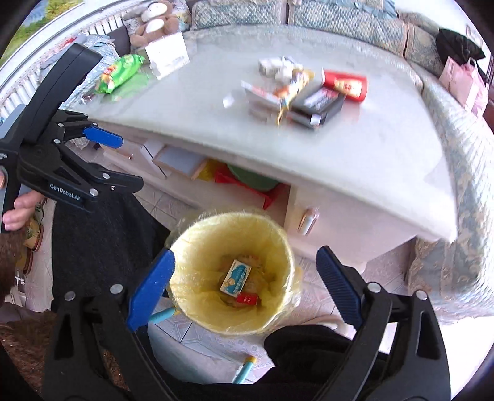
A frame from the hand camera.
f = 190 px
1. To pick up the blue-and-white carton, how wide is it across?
6.3 cm.
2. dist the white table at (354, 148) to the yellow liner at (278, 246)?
23.2 cm.
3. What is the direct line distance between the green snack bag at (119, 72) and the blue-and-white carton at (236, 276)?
83.9 cm.
